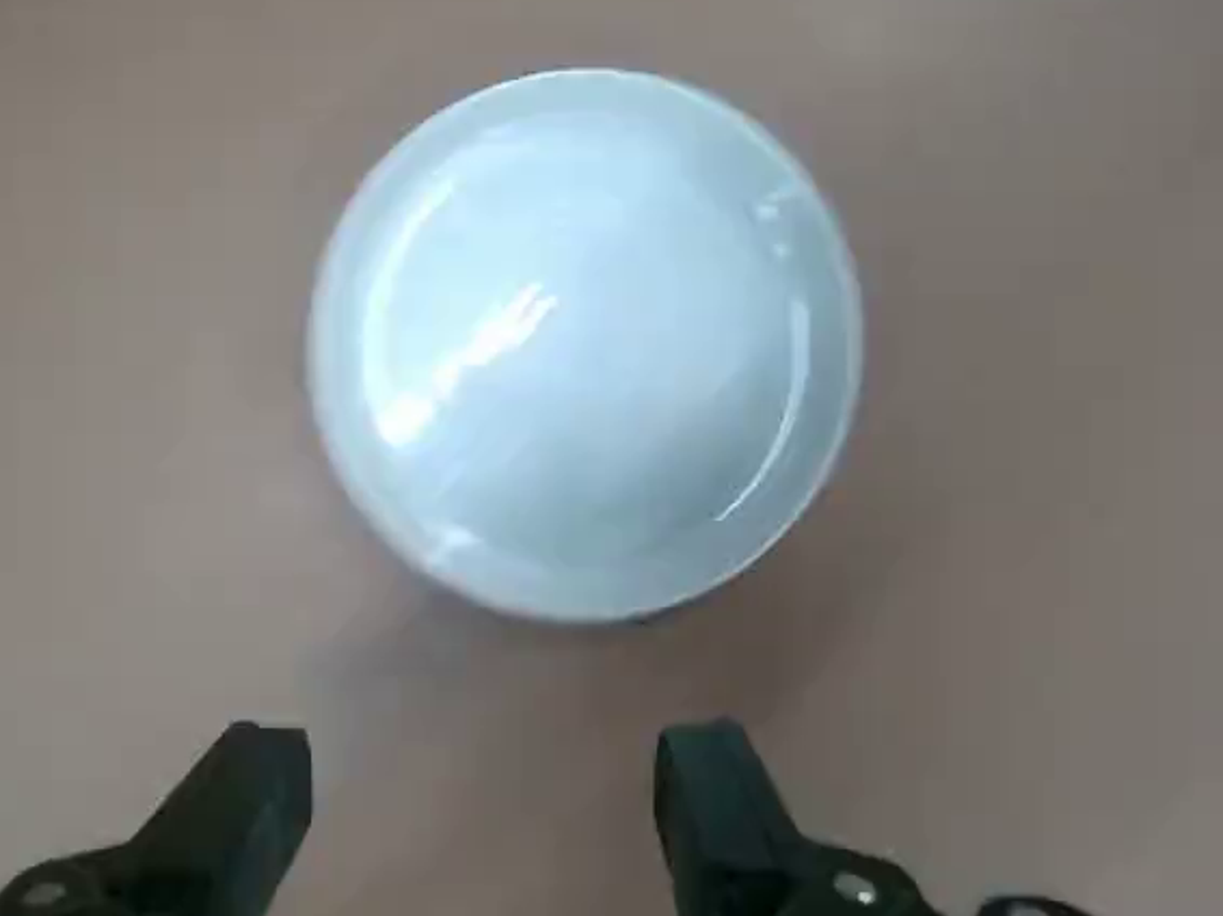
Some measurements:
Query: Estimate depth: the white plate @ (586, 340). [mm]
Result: Depth: 300 millimetres.
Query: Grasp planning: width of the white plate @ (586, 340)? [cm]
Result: About 19.2 centimetres across.
